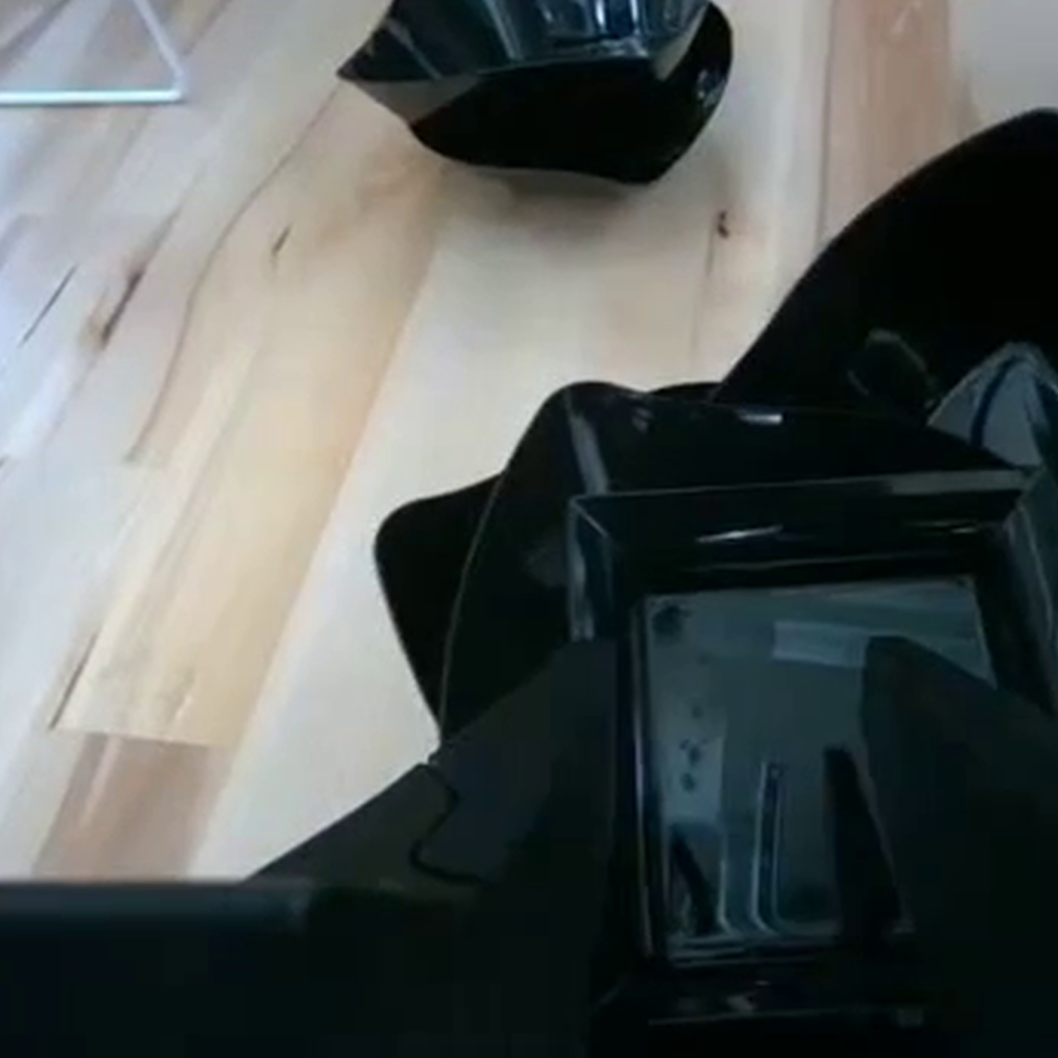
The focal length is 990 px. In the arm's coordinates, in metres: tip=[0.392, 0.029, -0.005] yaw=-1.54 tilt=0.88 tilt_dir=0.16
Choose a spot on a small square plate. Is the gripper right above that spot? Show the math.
Small square plate: pixel (808, 613)
Spot straight below the gripper: (746, 691)
Error right in the image ~ 0.007 m
Error up in the image ~ 0.007 m
Image right, in the arm's axes = (cos(yaw), sin(yaw)) = (cos(-1.54), sin(-1.54)) = (0.031, -1.000)
Image up, in the arm's axes = (-sin(yaw), cos(yaw)) = (1.000, 0.031)
Move = error right * image right + error up * image up = 0.007 * (0.031, -1.000) + 0.007 * (1.000, 0.031) = (0.007, -0.007) m
Target = tip + move = (0.392, 0.029) + (0.007, -0.007) = (0.399, 0.022) m
Distance to move = sqrt(0.007**2 + (-0.007)**2) = 0.010 m
Lined up (within 0.02 m)? 0.010 < 0.02, so yes
